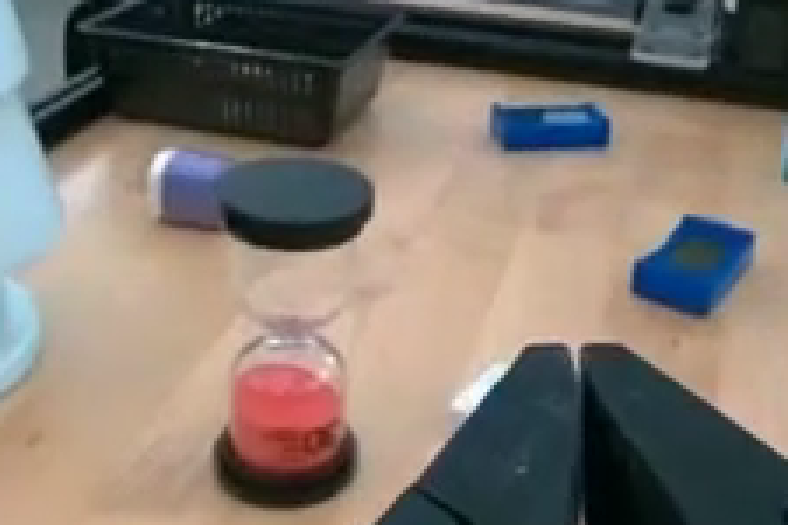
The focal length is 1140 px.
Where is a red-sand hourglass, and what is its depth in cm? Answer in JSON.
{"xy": [292, 201], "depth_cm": 31.7}
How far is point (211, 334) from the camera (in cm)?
43.5
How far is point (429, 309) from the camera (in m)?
0.46
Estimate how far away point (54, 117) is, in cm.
59.1
